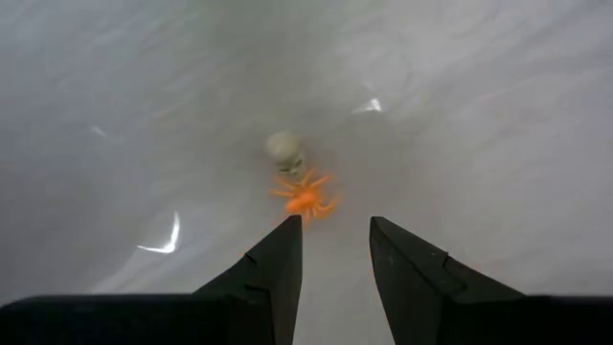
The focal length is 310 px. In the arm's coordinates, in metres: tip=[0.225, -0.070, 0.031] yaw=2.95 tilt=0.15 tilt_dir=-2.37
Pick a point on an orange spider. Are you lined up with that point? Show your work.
Orange spider: at (303, 205)
Where the gripper would land: (324, 198)
Offset right in the image ≈ -0.011 m
Offset up in the image ≈ -0.003 m
Image right, in the arm's axes = (cos(yaw), sin(yaw)) = (cos(2.95), sin(2.95)) = (-0.982, 0.190)
Image up, in the arm's axes = (-sin(yaw), cos(yaw)) = (-0.190, -0.982)
Move = offset right × image right + offset up × image up = -0.011 × (-0.982, 0.190) + (-0.003) × (-0.190, -0.982) = (0.011, 0.001) m
Target = tip + move = (0.225, -0.070) + (0.011, 0.001) = (0.236, -0.069) m
Length of the move = √(0.011² + 0.001²) = 0.011 m
Lined up (within 0.02 m)? 0.011 < 0.02, so yes
